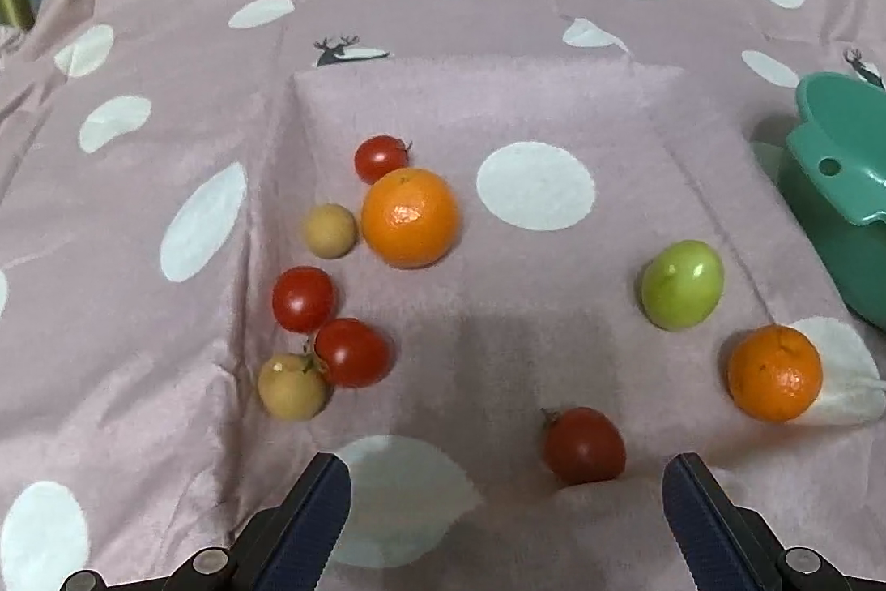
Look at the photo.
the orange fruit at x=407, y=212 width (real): 4.5 cm
